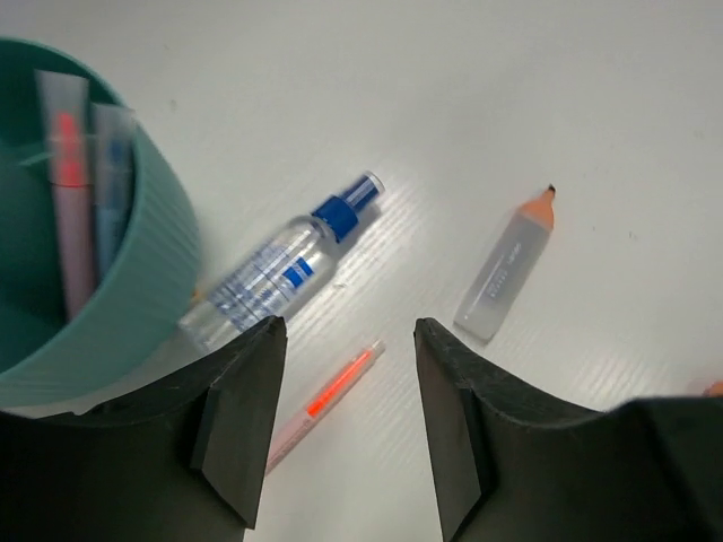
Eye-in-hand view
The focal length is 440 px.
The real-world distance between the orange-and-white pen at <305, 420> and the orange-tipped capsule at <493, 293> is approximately 0.12 meters.
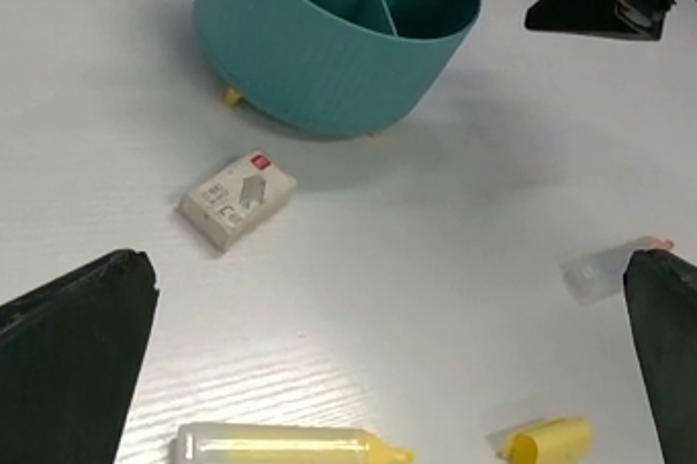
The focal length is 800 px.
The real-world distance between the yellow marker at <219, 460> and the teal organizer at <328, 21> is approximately 0.20 meters.
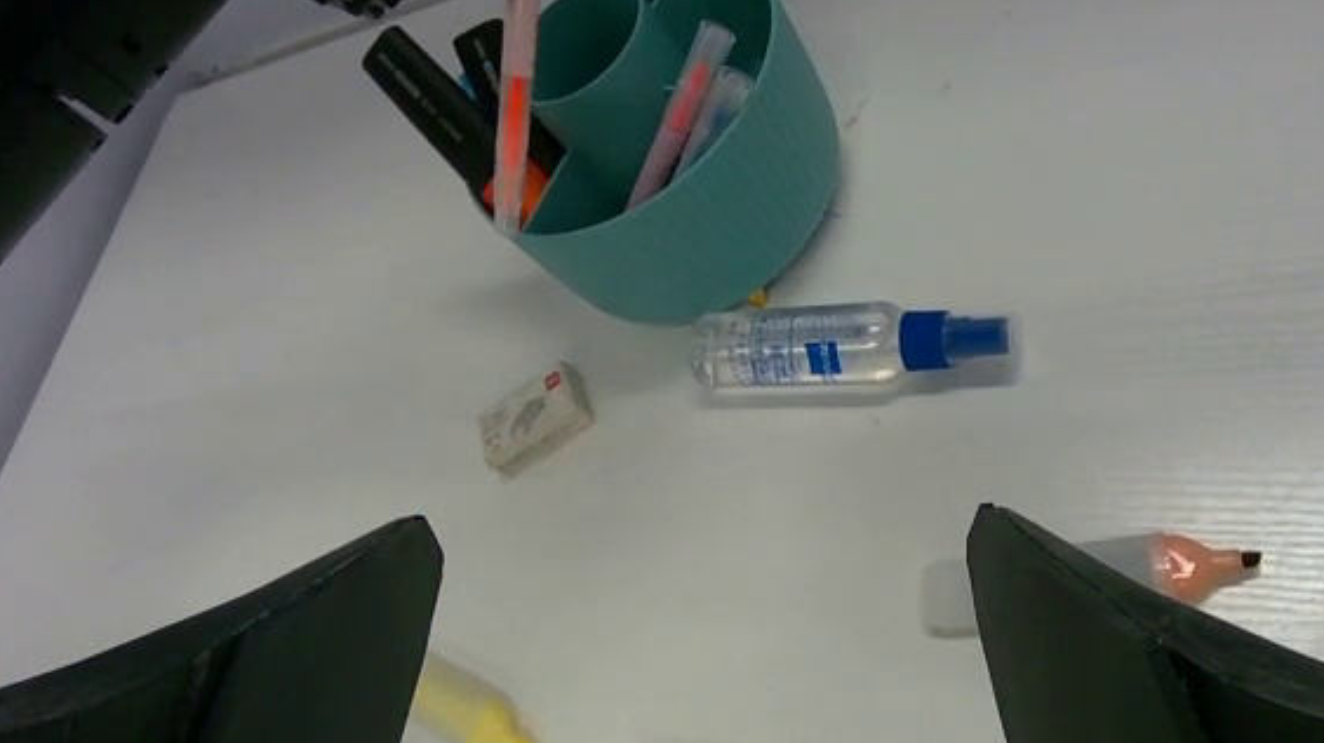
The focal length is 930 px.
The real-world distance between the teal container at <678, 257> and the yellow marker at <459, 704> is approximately 0.20 meters.
